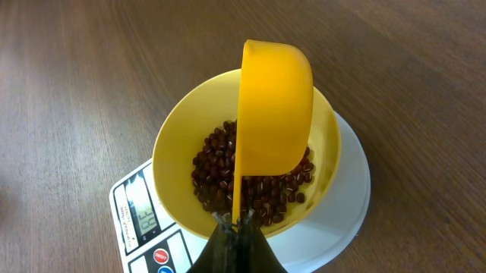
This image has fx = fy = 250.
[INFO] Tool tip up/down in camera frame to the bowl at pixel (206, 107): up
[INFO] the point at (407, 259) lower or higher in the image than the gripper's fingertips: lower
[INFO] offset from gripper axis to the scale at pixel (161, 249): left 2.6 inches and down 3.8 inches
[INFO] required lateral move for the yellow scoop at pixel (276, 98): right
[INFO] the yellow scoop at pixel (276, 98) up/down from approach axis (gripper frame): up 1.6 inches
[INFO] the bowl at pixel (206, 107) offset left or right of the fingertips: left 1.1 inches
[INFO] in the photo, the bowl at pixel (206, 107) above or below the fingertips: above
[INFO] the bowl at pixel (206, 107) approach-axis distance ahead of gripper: 4.5 inches
